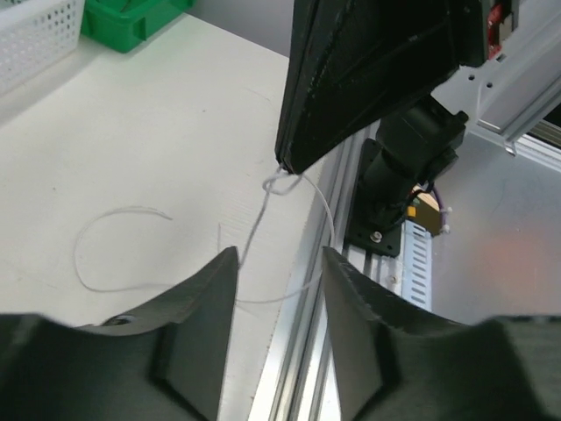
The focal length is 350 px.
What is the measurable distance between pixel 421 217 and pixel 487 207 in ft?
0.460

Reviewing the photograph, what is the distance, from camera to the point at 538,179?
62.0 cm

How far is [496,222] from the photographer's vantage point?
0.517 meters

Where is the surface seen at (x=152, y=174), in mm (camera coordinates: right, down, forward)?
(-147, -46, 388)

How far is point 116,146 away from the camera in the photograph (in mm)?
395

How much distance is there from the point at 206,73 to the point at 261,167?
0.639ft

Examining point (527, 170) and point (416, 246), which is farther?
point (527, 170)

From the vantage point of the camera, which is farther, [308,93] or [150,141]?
[150,141]

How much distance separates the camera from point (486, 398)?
0.119ft

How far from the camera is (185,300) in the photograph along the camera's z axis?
89mm

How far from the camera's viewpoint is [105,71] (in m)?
0.459

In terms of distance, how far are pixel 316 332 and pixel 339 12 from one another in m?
0.290

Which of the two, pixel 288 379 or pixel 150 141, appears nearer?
pixel 288 379

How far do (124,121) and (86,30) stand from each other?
6.73 inches

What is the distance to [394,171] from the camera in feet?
1.308

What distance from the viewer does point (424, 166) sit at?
0.364m

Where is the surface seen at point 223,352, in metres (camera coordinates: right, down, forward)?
(-0.020, 0.047, 0.118)
